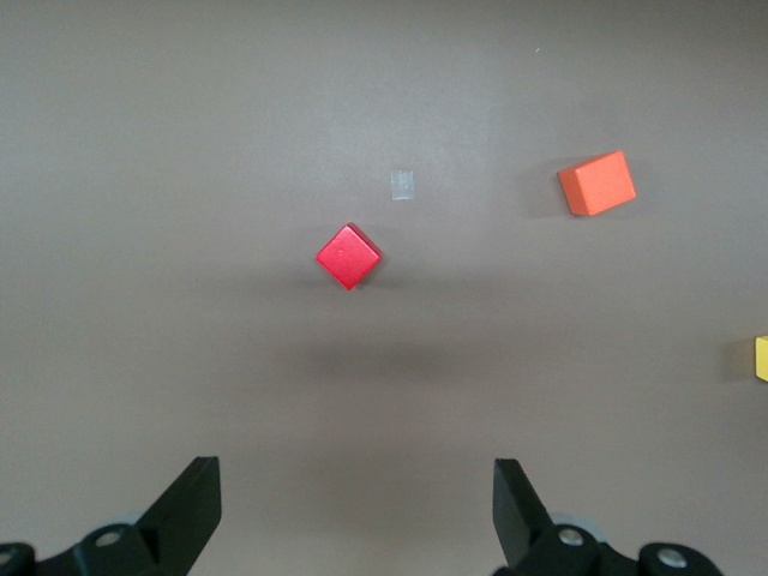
In the real world, how wide is the red block at [351, 255]? A rough figure will do. Write numbers in words.
=> two inches
Distance between the red block at [351, 255] and the orange cube at [595, 185] please
A rough figure will do. Write numbers in words.
=> ten inches
